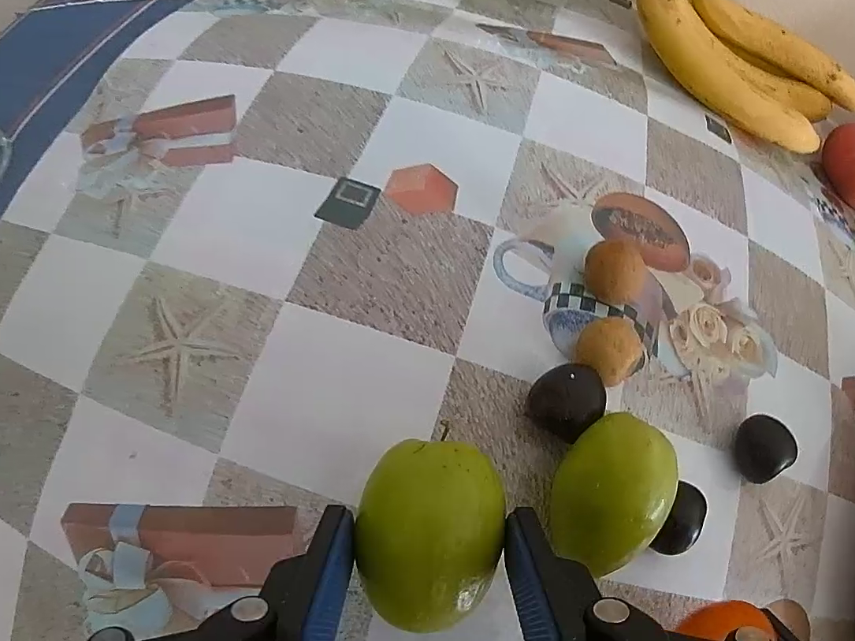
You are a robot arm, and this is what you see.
<question>For a two-finger grasp, how wide is the green fruit near (435, 505), in mm? A rough figure will do.</question>
<answer>36 millimetres</answer>
<question>Can you tell how far the green fruit near (435, 505) is from the camera, in mm? A rough figure will do.</question>
<answer>109 millimetres</answer>
